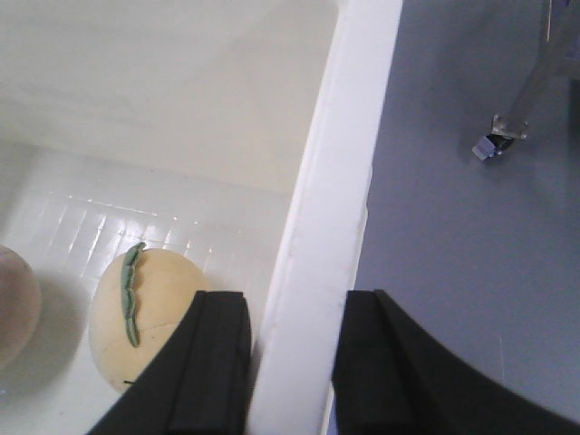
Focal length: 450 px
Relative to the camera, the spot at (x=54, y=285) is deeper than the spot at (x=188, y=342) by 10.0 inches.
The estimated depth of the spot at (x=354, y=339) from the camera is 3.7 inches.
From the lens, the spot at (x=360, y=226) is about 4.6 inches away.
